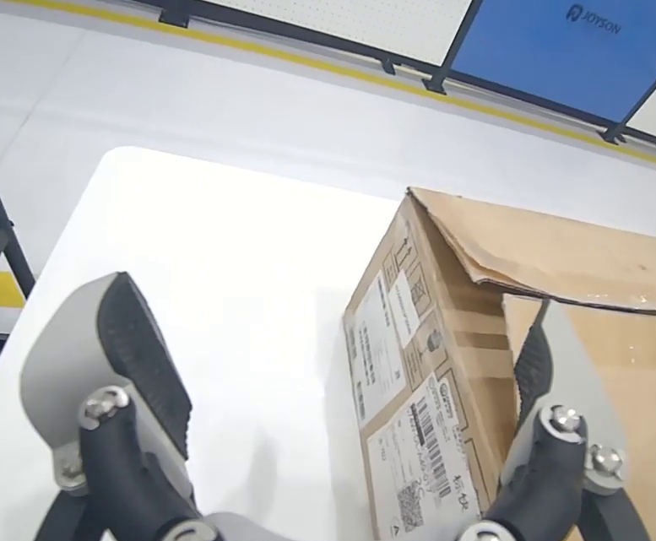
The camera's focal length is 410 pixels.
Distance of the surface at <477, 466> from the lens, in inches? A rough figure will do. Approximately 7 in.
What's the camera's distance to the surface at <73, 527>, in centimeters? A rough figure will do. The depth is 7 cm.
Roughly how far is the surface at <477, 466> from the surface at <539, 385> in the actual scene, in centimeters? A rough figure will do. Close to 11 cm.
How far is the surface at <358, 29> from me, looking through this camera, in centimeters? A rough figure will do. 220 cm, roughly.
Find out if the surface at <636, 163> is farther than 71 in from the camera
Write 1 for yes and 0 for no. 1
